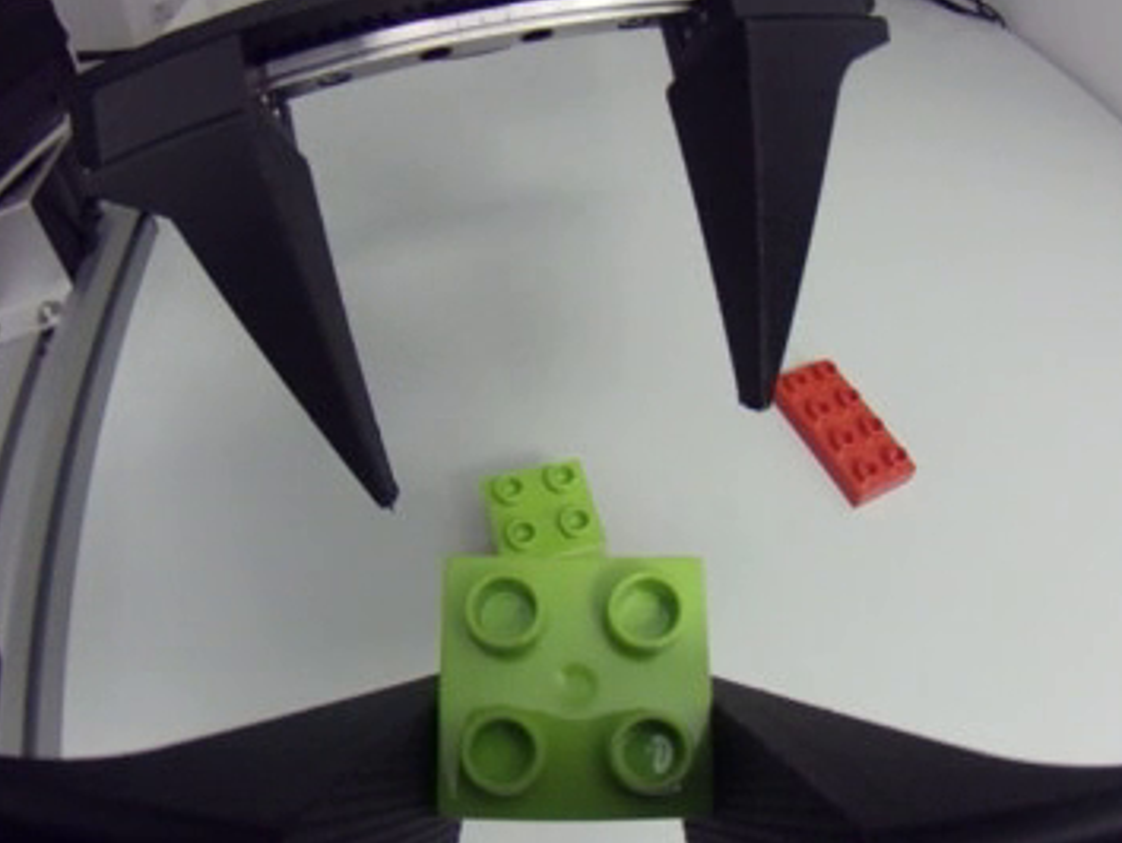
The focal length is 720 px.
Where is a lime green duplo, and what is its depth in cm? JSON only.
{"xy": [572, 689], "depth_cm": 8.2}
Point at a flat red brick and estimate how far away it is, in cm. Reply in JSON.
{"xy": [844, 429], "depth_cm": 26.8}
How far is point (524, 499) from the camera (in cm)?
21.6
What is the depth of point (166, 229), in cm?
35.6
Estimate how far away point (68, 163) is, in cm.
25.6
